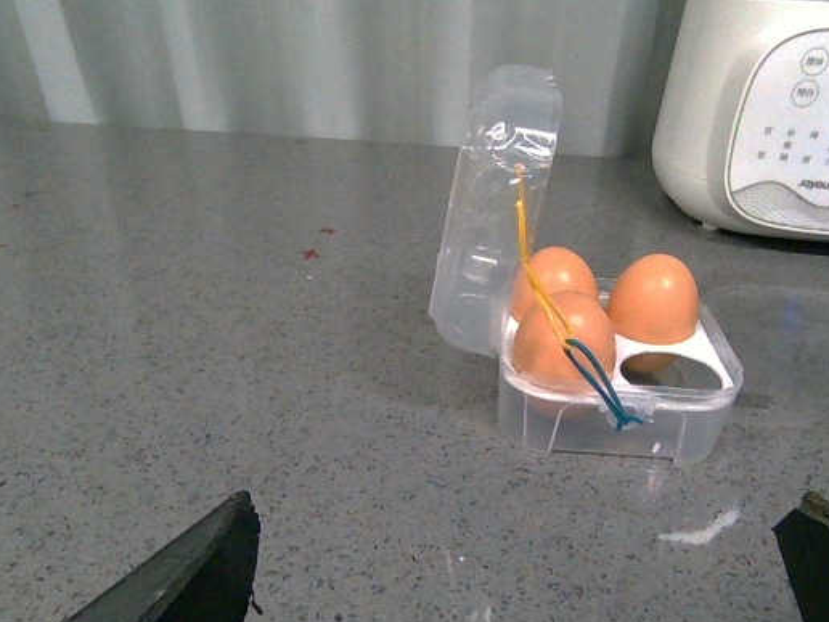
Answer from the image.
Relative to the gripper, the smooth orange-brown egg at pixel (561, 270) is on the right.
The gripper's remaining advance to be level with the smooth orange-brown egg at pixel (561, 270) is 19.3 cm.
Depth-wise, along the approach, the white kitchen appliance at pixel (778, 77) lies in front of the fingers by 38.5 cm.
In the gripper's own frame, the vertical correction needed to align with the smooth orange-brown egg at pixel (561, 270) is 3.0 cm down.
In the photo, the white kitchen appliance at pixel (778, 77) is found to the right of the gripper.
